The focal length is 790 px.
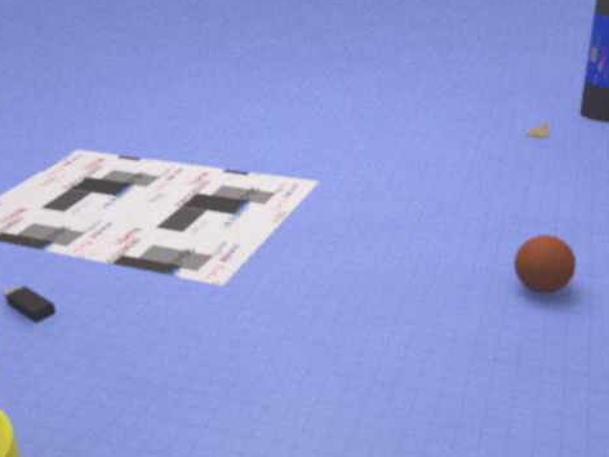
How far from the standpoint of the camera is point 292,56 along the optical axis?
1210 millimetres

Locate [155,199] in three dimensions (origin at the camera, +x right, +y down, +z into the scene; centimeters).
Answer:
(-14.6, -2.9, 76.7)

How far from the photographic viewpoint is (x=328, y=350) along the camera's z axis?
53.9cm

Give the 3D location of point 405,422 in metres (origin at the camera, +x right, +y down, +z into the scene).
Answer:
(0.061, 0.117, 0.473)

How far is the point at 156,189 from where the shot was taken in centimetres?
78.8

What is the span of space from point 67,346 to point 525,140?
547mm

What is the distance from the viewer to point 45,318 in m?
0.584

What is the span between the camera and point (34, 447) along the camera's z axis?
0.460 m

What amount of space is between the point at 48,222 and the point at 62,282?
0.386 ft

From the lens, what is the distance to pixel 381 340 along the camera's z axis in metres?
0.548

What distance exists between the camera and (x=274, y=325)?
1.861ft

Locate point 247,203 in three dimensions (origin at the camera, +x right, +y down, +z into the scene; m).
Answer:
(-0.055, -0.024, 0.752)

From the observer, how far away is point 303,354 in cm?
53.6

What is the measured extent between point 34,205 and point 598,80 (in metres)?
0.620

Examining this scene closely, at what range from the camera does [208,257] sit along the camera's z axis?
0.660m
